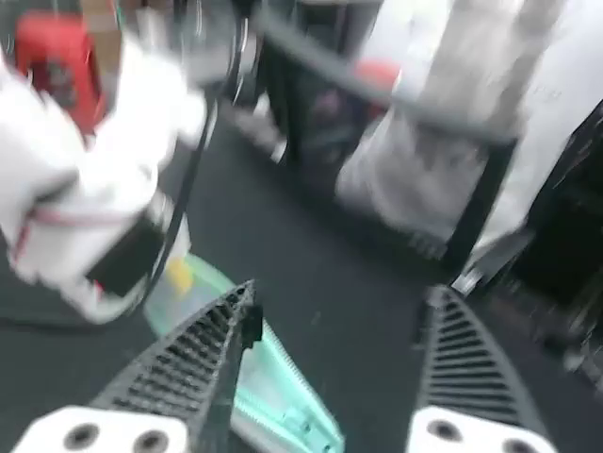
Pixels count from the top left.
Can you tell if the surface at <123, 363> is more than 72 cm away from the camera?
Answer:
no
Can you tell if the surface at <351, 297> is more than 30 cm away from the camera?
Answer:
yes
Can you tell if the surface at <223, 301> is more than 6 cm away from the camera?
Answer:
yes
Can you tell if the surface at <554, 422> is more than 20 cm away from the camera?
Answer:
yes
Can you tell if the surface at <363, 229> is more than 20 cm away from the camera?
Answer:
yes
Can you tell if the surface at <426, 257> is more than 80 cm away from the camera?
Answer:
no
